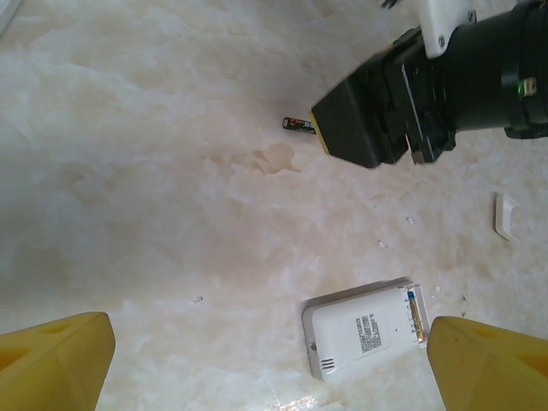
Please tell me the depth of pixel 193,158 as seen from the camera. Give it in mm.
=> The depth is 245mm.
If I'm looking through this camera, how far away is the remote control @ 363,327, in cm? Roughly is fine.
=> It's 26cm away.
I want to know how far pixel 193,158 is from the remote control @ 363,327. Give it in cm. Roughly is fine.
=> It's about 18cm.
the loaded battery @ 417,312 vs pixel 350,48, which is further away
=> Looks like pixel 350,48.
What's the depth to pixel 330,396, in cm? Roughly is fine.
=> 25cm, roughly.
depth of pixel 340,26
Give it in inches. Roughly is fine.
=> That's 14in.
